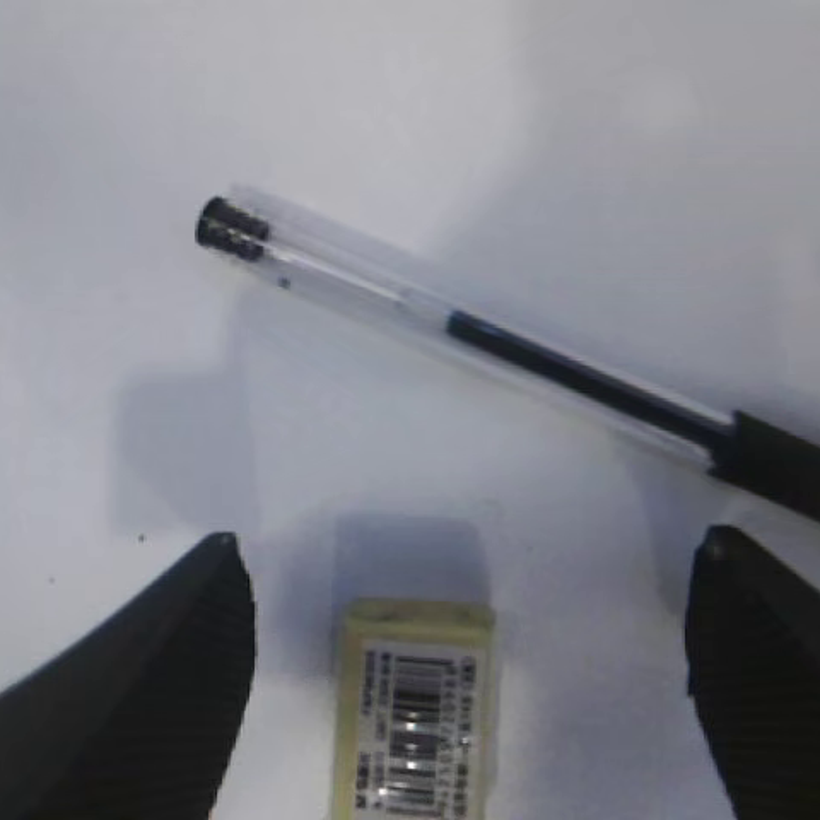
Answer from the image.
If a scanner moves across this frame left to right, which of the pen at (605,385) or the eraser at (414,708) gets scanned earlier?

the eraser

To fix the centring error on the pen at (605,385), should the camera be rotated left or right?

right

